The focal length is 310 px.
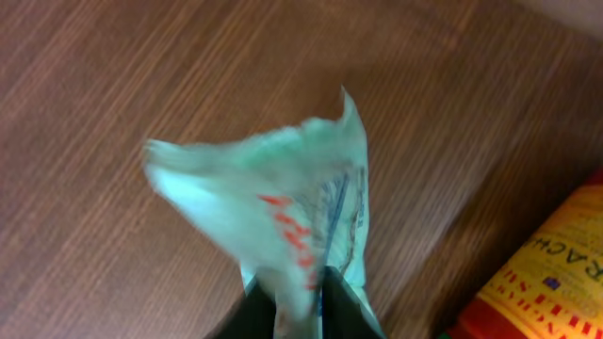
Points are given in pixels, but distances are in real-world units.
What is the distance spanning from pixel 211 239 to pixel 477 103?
0.546ft

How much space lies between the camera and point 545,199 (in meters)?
0.168

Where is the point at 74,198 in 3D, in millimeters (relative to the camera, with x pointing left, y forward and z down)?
(119, 162, 16)

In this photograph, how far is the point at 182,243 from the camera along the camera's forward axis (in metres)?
0.158

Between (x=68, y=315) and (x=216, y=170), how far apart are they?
10.3cm

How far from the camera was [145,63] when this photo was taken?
0.176 meters

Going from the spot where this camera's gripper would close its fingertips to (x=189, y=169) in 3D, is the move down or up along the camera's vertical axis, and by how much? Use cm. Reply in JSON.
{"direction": "up", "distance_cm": 3.5}

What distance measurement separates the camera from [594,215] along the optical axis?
12.9 centimetres

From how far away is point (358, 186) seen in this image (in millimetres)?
156

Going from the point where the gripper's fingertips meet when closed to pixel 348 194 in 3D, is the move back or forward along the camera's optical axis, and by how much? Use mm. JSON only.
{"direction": "forward", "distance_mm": 56}

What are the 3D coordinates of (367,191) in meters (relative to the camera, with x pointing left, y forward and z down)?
(-0.037, 0.164, 0.012)

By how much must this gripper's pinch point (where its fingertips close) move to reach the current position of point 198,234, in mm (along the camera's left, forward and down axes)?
(51, 61, -1)

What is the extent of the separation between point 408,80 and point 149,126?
0.490 ft

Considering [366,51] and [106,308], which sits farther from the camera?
[366,51]

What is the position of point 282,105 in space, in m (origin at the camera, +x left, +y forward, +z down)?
(0.009, 0.170, -0.035)

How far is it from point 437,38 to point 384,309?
15.7cm

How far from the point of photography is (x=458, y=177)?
0.554 ft

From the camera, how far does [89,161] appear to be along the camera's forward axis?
16.5cm

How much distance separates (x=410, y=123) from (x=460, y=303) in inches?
3.88

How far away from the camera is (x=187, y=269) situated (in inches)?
6.15

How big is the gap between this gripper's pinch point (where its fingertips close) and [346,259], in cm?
5.9

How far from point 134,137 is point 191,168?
0.046 m

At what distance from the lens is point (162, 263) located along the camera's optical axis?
15.7 centimetres

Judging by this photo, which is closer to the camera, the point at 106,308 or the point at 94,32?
the point at 106,308
